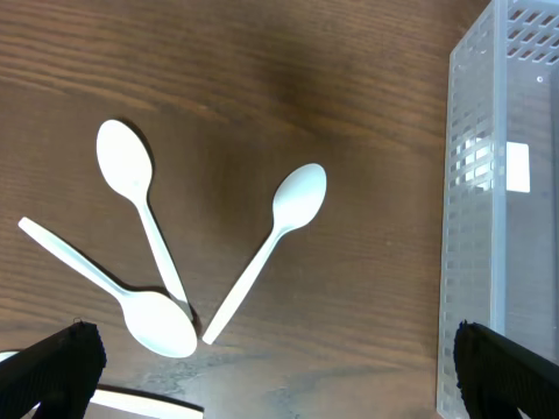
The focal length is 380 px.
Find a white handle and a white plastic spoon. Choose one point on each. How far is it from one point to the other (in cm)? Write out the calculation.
White handle: at (241, 286), depth ≈ 30.1 cm
White plastic spoon: at (301, 192), depth ≈ 31.4 cm
Offset in the image plane ≈ 8.9 cm
Depth offset = 31.4 - 30.1 = 1.3 cm
Distance = √(offset in the image plane² + depth offset²) = √(8.9² + 1.3²) = 9.0 cm
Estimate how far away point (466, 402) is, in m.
0.090
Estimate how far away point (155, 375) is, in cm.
28.5
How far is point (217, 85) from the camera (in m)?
0.326
